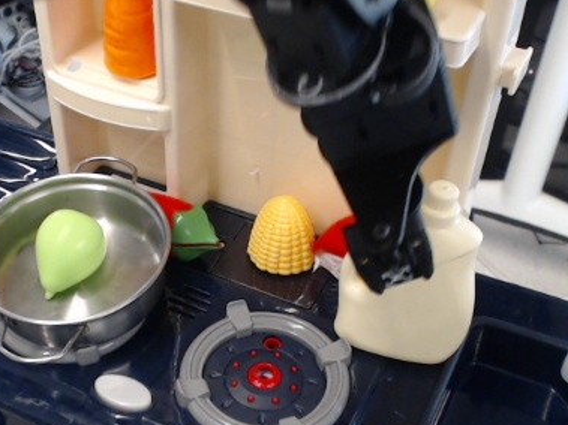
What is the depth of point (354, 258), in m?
0.332
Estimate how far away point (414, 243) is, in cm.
32.8
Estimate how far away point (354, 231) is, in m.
0.331
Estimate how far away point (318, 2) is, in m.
0.259
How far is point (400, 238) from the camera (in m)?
0.324
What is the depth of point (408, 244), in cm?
32.8
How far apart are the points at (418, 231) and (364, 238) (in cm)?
1.9
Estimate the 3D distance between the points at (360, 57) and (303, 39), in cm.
2.2
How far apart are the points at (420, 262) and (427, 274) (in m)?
0.006
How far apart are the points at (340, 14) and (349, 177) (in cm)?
7.0
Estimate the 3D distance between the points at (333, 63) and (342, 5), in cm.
1.9
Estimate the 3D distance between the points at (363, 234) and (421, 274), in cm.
6.4
